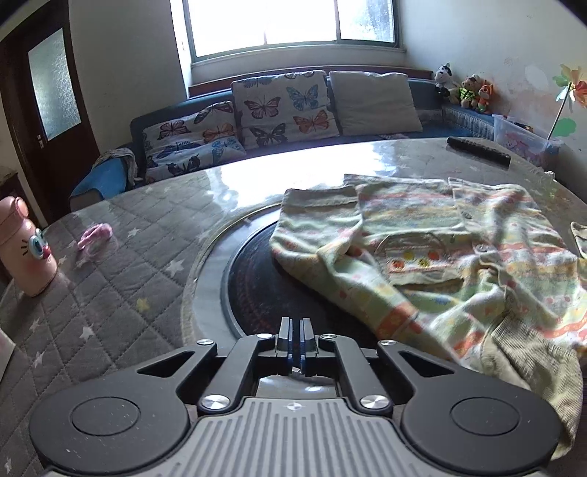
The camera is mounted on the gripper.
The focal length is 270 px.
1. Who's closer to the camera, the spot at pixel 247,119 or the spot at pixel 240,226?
The spot at pixel 240,226, it seems.
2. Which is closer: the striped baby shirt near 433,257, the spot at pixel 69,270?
The striped baby shirt near 433,257 is the nearer one.
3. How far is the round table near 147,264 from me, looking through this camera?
Depth: 29.7 cm.
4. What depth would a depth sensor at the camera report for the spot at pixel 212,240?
32.2 cm.
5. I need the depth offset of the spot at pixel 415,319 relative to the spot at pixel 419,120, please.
Just about -142.9 cm.
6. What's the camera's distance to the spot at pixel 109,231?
It's about 35.2 cm away.
